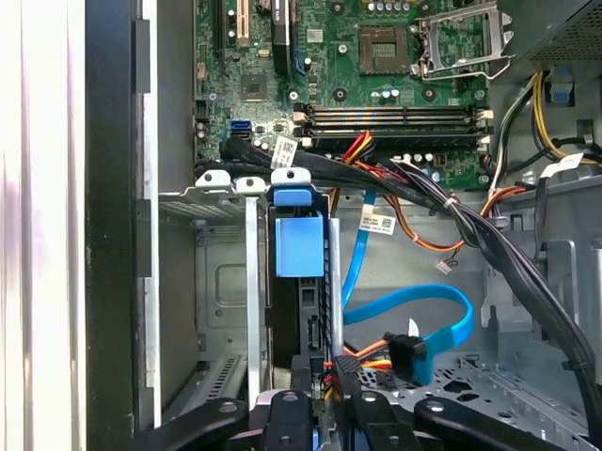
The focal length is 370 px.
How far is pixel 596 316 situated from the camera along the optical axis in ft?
0.544

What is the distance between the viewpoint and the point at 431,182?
0.250 m

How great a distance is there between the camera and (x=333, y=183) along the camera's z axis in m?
0.244

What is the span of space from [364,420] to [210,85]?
0.283 meters

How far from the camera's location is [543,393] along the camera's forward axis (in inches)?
9.95

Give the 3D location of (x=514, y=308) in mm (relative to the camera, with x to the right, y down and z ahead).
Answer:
(154, 57, 265)

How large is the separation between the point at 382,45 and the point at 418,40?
31mm

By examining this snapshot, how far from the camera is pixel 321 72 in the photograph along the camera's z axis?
0.311 m

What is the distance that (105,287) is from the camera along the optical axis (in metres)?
0.145

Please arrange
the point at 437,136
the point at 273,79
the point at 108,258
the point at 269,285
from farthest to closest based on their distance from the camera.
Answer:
1. the point at 273,79
2. the point at 437,136
3. the point at 269,285
4. the point at 108,258

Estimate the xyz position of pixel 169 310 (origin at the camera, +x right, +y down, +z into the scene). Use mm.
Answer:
(-79, 50, 230)

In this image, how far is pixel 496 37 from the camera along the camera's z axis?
0.291m

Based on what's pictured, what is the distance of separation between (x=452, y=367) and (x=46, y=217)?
1.208 feet

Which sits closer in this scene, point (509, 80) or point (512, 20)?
point (512, 20)

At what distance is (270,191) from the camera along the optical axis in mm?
168

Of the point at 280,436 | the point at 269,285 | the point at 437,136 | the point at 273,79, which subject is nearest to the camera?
the point at 280,436

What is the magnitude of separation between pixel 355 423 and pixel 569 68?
1.101 ft

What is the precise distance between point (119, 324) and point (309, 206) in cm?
9.1

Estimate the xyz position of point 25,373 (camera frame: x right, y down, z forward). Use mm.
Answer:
(-233, 123, 315)

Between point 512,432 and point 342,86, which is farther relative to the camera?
point 342,86

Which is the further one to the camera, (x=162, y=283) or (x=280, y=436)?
(x=162, y=283)

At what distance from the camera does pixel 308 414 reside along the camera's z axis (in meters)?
0.100

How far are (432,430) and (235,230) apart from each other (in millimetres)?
238
